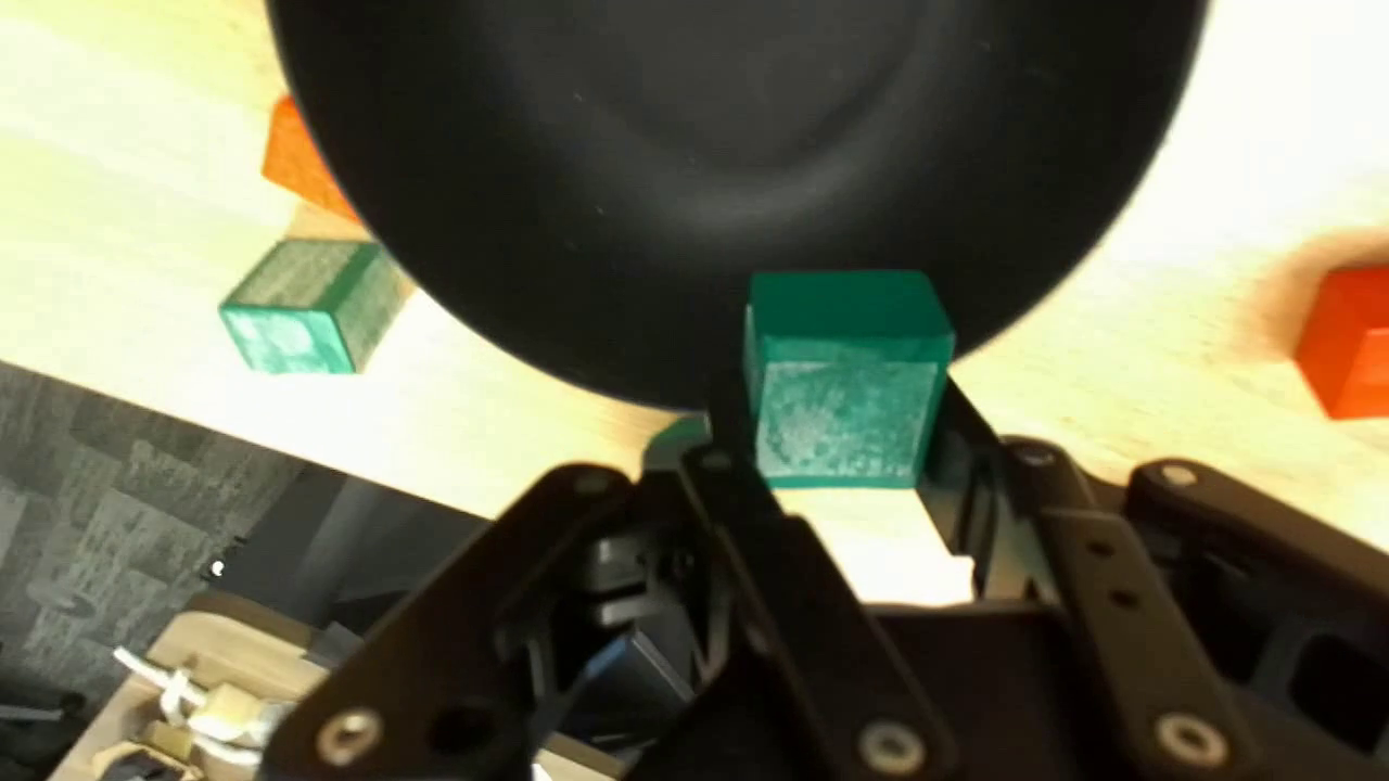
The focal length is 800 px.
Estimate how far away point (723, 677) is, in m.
0.086
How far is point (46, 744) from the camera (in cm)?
267.0
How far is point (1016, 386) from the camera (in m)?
0.277
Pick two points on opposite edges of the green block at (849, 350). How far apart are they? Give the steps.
Physical span ≈ 3.9 cm
Edges: (849, 271), (849, 487)
Span in the image = 487 - 271 = 216 px
